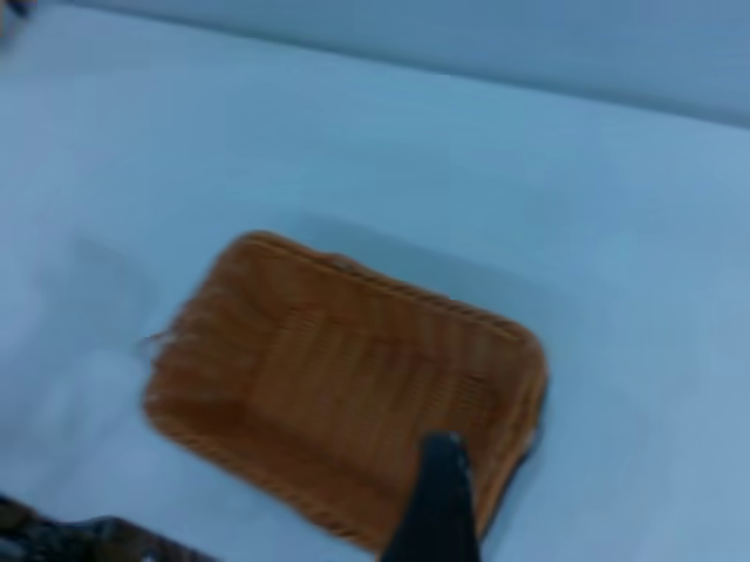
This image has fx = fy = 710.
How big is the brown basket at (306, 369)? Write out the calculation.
Real size: about 31.5 cm
Edges: (173, 322), (514, 466)
Apparent size = sqrt((514 - 173)^2 + (466 - 322)^2) = 370 px
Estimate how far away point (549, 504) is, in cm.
62.6
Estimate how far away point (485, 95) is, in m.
0.82
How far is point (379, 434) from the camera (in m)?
0.66
